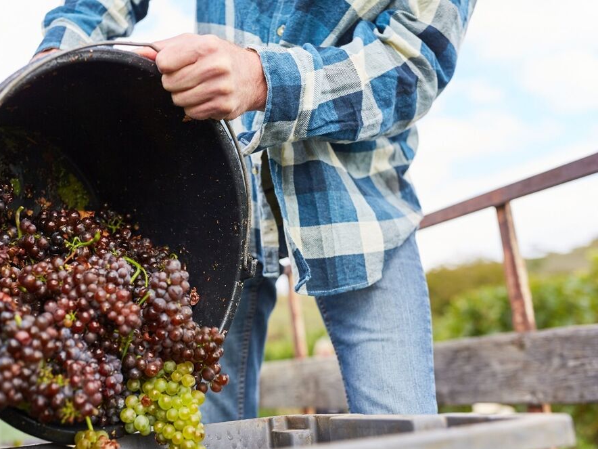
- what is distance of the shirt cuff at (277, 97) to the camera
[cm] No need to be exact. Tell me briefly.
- It's 98cm away.
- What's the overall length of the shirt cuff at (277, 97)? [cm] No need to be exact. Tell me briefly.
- Roughly 10cm at its longest.
